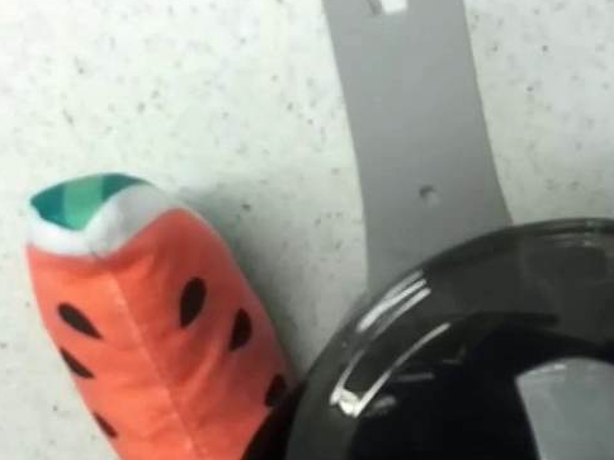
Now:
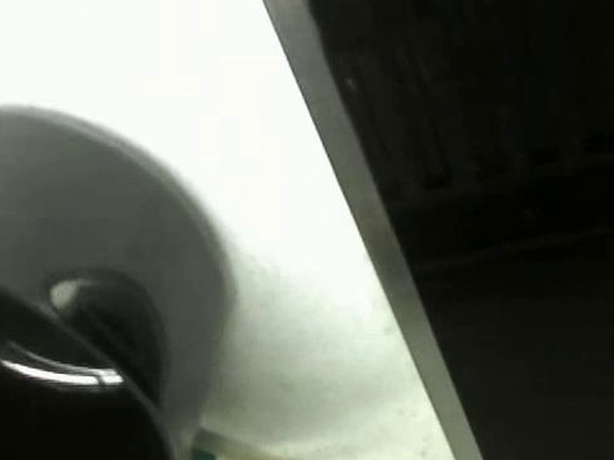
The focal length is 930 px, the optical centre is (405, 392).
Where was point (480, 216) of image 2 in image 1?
out of view
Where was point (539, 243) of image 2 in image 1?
out of view
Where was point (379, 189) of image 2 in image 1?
out of view
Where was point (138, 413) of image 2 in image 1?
out of view
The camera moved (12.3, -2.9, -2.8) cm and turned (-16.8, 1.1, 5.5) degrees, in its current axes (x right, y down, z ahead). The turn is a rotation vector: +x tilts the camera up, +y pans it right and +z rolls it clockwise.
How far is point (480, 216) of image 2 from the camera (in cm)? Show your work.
Same point in image 1: out of view, so can't triangulate
Estimated depth ≈ 25.9 cm
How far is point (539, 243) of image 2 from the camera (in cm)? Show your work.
Same point in image 1: out of view, so can't triangulate
Estimated depth ≈ 26.4 cm
